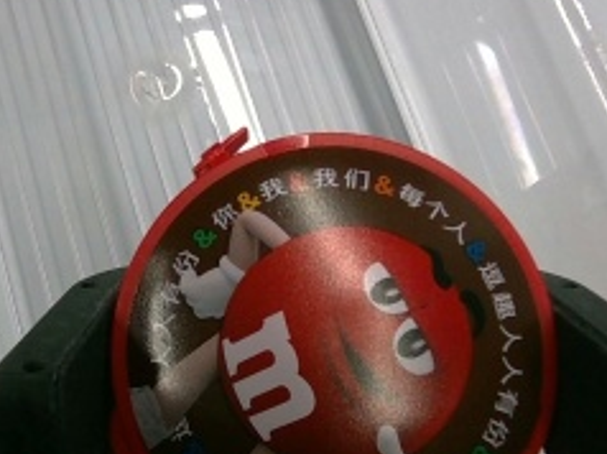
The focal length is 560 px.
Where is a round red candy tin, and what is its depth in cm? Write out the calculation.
Location: (332, 322)
Endpoints: (113, 351), (552, 351)
Size in pixels = 552 - 113 = 439 px
Real size ≈ 6.4 cm
Depth = focal length * real size / size in pixels = 560 * 6.4 / 439 = 8.2 cm
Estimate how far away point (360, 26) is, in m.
0.187
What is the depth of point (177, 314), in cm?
8.1
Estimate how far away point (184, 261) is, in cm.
8.1
